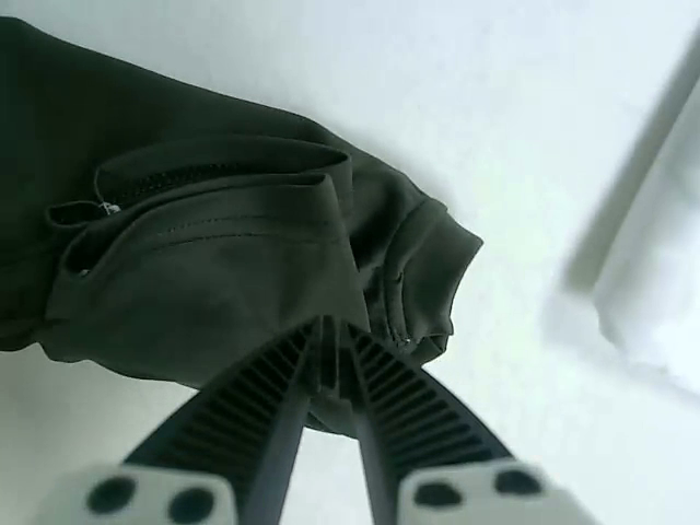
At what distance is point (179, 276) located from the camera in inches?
7.14

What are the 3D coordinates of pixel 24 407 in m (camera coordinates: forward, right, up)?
(0.217, -0.148, -0.064)

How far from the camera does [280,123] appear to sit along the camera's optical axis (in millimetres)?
180

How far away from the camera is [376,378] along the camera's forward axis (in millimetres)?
103

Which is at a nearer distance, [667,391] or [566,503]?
[566,503]

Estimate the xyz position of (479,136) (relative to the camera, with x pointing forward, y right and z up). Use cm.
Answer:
(19.1, 4.6, 4.9)

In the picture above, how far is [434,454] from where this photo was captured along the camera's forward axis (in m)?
0.084

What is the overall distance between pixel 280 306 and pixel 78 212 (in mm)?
80

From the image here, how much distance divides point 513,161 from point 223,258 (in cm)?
11.7

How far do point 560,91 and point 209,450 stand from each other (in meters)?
0.174

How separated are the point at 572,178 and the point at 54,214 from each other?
7.71 inches

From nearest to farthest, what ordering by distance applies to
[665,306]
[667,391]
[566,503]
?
[566,503], [665,306], [667,391]

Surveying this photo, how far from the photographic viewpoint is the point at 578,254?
0.665 feet

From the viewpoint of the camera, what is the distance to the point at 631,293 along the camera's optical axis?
0.182 m

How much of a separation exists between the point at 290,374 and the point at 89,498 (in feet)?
0.150

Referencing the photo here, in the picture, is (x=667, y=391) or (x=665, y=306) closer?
(x=665, y=306)

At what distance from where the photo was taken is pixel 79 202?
178mm

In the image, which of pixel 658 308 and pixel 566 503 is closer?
pixel 566 503

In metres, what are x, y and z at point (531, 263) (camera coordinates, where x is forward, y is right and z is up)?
(0.203, 0.070, 0.000)

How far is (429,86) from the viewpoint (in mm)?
187

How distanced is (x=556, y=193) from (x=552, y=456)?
12.0cm

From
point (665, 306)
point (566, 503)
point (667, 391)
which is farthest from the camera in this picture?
point (667, 391)

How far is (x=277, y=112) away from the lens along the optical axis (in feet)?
0.592
